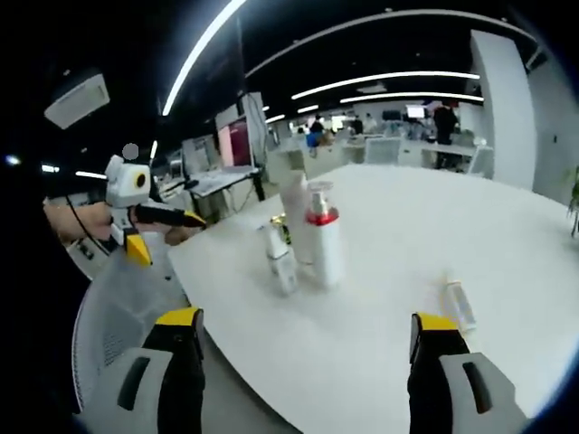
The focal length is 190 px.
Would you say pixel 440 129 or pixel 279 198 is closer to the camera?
pixel 279 198

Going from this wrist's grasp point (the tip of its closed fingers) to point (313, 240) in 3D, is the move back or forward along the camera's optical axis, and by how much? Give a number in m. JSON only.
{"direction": "forward", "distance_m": 0.134}

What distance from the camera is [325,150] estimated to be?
9.083 feet

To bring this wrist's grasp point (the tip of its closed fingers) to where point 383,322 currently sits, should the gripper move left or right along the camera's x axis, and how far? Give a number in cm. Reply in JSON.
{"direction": "right", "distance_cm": 10.0}

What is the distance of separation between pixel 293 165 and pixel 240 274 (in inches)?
141.67

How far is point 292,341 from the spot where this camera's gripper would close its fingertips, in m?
0.136

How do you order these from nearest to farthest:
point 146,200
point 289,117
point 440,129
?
point 146,200, point 440,129, point 289,117

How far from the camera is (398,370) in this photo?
149 millimetres

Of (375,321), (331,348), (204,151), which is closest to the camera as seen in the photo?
(331,348)

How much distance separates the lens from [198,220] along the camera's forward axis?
12.32 inches

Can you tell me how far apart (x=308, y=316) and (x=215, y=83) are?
88.2 cm

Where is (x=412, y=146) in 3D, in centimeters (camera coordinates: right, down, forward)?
(138.3, -96.4, 191.9)

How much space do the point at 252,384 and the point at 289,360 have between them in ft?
0.190

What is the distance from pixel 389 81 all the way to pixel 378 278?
5861 mm

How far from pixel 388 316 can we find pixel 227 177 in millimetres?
781

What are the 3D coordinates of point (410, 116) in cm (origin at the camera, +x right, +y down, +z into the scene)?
(289.3, -287.8, 383.5)

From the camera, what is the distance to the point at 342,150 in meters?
2.598

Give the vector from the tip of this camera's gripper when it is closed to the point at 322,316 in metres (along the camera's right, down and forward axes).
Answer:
(0.020, 0.075, 0.121)

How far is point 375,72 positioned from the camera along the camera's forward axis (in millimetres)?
3433

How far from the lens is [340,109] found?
4707 mm

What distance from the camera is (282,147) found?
365.4cm

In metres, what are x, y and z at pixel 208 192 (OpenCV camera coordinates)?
(-0.340, -0.122, 0.644)

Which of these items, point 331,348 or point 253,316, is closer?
point 331,348

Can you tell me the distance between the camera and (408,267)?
29.7cm

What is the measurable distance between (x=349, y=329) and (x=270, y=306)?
13.1 centimetres

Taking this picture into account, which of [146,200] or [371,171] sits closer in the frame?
[146,200]

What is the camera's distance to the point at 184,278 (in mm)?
383
